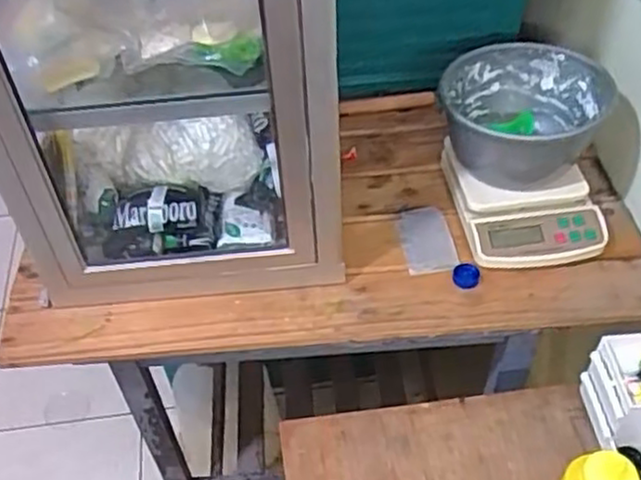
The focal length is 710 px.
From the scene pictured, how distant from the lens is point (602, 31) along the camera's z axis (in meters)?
0.984

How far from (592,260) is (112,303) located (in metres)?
0.578

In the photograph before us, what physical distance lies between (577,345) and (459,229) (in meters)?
0.380

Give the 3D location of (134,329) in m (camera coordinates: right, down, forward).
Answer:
(-0.220, 0.106, 0.816)

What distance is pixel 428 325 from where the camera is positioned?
2.690 feet

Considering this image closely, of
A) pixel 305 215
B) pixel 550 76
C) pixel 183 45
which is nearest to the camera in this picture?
pixel 183 45

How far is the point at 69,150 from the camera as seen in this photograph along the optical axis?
82.4cm

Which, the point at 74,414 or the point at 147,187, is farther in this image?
the point at 74,414

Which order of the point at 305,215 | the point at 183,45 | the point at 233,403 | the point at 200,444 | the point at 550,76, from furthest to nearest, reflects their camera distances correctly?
the point at 200,444, the point at 233,403, the point at 550,76, the point at 305,215, the point at 183,45

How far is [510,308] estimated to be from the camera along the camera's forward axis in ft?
2.713

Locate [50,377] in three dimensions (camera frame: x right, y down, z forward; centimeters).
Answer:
(-66.5, 33.9, 168.4)

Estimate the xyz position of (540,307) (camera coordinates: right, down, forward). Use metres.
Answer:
(0.253, 0.079, 0.828)

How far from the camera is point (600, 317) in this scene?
82.3cm

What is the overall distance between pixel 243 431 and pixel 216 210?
486mm

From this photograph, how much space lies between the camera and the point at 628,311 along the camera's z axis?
0.828 meters

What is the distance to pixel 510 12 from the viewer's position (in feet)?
3.684

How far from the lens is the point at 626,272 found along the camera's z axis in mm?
857

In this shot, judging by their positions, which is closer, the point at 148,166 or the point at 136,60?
the point at 136,60

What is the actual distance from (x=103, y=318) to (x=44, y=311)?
0.075 metres

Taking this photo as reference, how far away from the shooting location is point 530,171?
33.96 inches

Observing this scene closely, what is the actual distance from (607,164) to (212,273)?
0.557 m

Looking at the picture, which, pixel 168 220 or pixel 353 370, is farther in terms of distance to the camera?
pixel 353 370

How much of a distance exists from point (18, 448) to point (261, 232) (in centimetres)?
115.9
